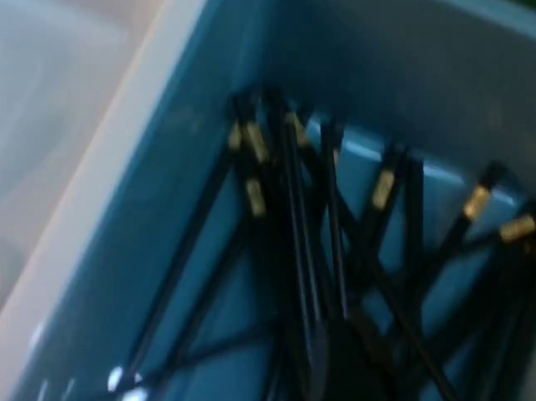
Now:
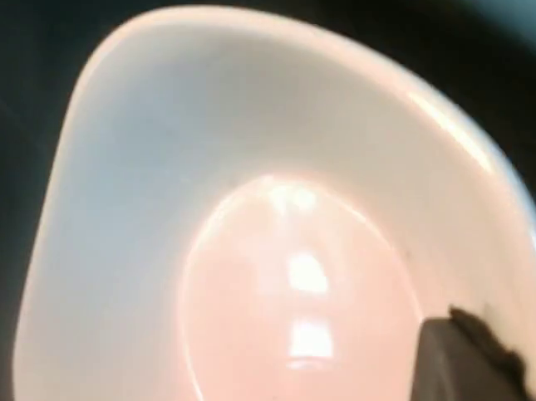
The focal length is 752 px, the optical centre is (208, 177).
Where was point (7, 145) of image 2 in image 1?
out of view
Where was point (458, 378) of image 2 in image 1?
on the gripper
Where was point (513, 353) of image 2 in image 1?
on the gripper
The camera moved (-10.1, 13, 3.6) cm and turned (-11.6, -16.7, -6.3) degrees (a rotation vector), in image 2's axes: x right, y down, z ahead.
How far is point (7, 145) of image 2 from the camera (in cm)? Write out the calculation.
Same point in image 1: out of view, so can't triangulate
Depth by eye ≈ 29.4 cm
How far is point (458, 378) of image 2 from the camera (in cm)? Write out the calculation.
Same point in image 1: it moves with the camera, so can't triangulate
Depth by eye ≈ 9.1 cm
